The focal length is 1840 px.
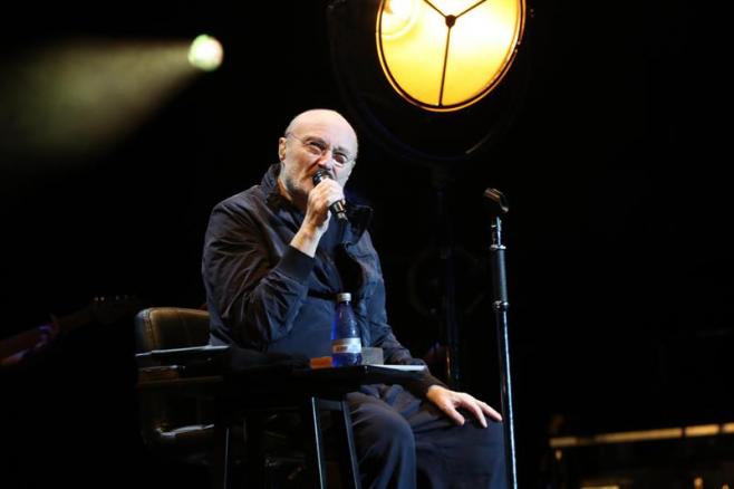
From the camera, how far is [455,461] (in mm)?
4750

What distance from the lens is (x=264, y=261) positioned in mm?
4844

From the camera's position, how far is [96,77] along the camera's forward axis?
30.9 feet

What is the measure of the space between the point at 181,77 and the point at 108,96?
0.40m

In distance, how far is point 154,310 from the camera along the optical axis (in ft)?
17.5

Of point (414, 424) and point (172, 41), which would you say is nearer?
point (414, 424)

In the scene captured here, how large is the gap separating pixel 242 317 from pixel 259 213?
549mm

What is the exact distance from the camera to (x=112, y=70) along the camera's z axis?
9.48m

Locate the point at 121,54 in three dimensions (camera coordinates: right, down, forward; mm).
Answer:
(-1264, -978, 9461)

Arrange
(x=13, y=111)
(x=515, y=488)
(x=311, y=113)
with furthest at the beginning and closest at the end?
(x=13, y=111) > (x=311, y=113) > (x=515, y=488)

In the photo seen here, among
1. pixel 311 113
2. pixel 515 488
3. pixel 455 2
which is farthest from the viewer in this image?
pixel 455 2

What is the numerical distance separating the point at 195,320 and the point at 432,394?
0.96m

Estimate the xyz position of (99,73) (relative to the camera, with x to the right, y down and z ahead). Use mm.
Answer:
(-1366, -876, 9414)

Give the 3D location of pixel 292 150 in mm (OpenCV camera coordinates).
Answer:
(-217, -275, 5375)

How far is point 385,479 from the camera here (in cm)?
422

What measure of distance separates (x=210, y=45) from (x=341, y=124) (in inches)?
168

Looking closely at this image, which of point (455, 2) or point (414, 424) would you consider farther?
point (455, 2)

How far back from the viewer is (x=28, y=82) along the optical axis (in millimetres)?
9133

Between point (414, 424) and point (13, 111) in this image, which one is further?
point (13, 111)

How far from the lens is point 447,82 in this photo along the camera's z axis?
6.62m

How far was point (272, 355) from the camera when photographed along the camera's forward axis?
4277 mm

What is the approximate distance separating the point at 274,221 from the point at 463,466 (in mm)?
860

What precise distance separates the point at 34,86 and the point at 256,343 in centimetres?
493
